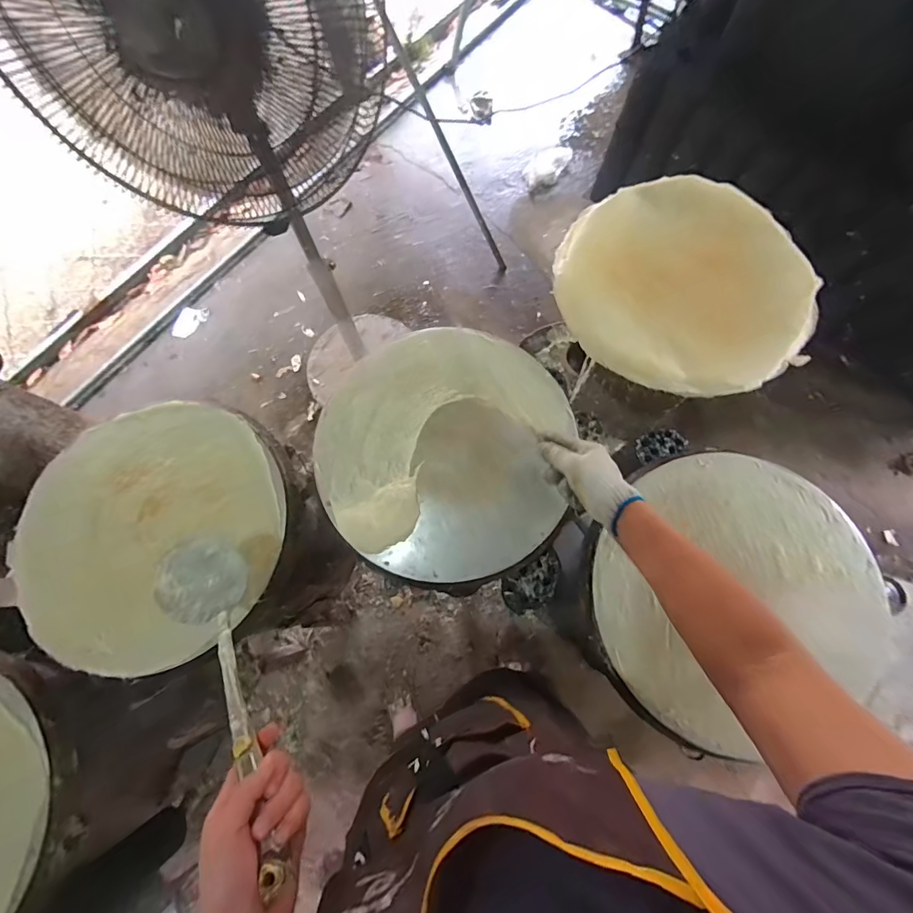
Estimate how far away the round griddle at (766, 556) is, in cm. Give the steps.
Endpoints: (741, 453), (741, 762)
True size ~ 42.1 cm
Apparent size = 762 - 453 = 309 px
Focal length ~ 430 px
Depth = focal length * true size / apparent size = 430 * 42.1 / 309 = 58.6 cm
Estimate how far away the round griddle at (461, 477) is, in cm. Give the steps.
Endpoints: (446, 326), (446, 592)
True size ~ 40.0 cm
Apparent size = 592 - 326 = 266 px
Depth = focal length * true size / apparent size = 430 * 40.0 / 266 = 64.7 cm
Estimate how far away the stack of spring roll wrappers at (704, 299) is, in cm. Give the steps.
Endpoints: (552, 285), (822, 285)
True size ~ 41.8 cm
Apparent size = 822 - 552 = 270 px
Depth = focal length * true size / apparent size = 430 * 41.8 / 270 = 66.6 cm
